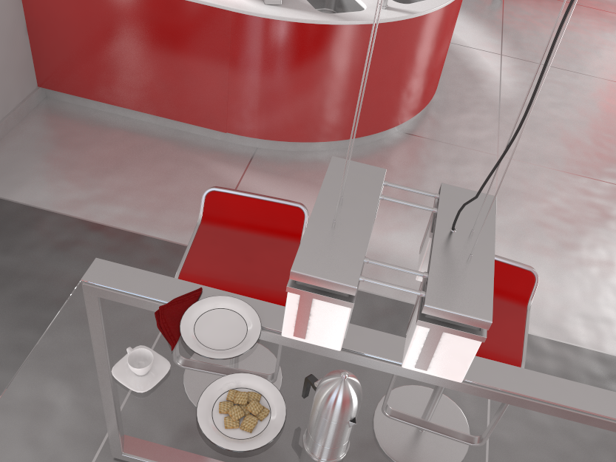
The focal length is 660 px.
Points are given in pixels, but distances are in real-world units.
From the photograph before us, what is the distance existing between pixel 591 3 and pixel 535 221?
12.4 feet

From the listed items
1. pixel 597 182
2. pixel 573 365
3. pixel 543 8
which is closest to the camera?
pixel 573 365

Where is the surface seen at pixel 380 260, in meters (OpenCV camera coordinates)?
(0.39, 0.16, 3.47)

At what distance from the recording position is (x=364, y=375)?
1.72 meters

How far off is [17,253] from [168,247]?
70 centimetres

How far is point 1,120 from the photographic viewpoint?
12.5 feet

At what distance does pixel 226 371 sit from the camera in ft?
5.51

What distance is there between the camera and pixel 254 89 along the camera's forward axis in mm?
3747

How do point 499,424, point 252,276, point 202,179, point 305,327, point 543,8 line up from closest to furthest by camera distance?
point 305,327, point 499,424, point 252,276, point 202,179, point 543,8

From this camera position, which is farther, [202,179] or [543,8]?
[543,8]

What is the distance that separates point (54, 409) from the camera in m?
1.55

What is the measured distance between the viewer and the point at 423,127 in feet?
14.7

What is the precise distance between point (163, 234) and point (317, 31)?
135cm

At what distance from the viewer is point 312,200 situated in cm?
376

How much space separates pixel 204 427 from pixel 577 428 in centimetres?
96

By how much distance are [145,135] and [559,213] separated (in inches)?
101

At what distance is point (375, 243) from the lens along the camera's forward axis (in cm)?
356

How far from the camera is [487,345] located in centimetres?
217

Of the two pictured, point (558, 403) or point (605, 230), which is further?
point (605, 230)

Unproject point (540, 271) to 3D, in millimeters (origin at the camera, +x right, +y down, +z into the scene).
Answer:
(1282, 224, 3558)

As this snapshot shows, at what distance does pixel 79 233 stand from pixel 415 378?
7.22ft

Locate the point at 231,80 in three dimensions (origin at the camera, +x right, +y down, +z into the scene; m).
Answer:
(-0.43, -0.85, 3.73)

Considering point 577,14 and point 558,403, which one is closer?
point 558,403
